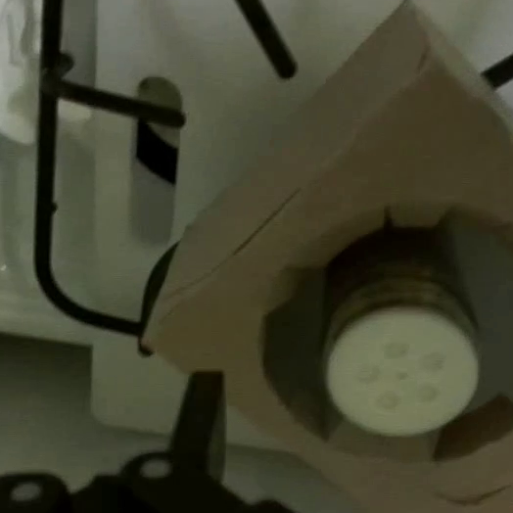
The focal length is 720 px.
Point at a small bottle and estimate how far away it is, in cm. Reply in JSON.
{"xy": [400, 331], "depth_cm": 17.6}
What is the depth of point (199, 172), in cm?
29.5
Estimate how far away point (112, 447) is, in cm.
37.5
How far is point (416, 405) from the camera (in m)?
0.19
